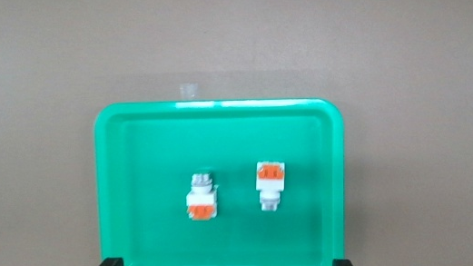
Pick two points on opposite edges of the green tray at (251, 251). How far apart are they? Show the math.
True size ≈ 33.1 cm
Opposite edges: (98, 198), (343, 195)
Size in pixels = √((343 - 98)² + (198 - 195)²) = 245 px
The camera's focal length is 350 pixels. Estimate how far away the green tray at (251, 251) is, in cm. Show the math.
Depth = focal length × true size / size in pixels = 350 × 33.1 / 245 = 47.3 cm
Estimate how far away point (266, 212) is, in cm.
50.0
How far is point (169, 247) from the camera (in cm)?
51.1
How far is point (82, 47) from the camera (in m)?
0.495
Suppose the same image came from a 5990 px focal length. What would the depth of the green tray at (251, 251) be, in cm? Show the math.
Depth = focal length × true size / size in pixels = 5990 × 33.1 / 245 = 809.3 cm
